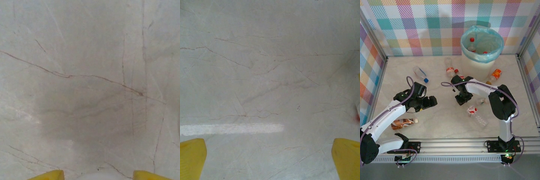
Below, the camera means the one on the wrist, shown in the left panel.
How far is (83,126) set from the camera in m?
0.106

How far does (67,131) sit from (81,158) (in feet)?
0.062

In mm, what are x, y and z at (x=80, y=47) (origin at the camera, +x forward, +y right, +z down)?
(93, -4, -19)

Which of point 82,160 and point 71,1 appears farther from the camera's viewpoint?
point 82,160

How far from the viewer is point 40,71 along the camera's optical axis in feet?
0.316

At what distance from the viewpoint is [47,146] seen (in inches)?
4.31

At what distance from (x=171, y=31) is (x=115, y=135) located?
57mm

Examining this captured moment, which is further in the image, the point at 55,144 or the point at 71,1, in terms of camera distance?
the point at 55,144

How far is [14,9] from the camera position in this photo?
0.088 metres

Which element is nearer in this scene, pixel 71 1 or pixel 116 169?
pixel 71 1

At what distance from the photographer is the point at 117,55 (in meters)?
0.094

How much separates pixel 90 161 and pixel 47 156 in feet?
0.079

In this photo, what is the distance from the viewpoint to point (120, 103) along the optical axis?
0.102 metres

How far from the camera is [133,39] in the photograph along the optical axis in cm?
9.2

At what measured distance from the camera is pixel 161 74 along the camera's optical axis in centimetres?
9.7

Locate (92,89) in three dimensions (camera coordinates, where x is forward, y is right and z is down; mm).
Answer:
(99, 1, 0)

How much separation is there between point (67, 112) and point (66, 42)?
34 millimetres

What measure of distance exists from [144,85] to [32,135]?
64 millimetres

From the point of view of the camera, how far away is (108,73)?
97 millimetres

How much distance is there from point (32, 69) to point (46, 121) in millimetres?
28

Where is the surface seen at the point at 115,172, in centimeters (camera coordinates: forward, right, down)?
(11.6, 1.5, 4.8)
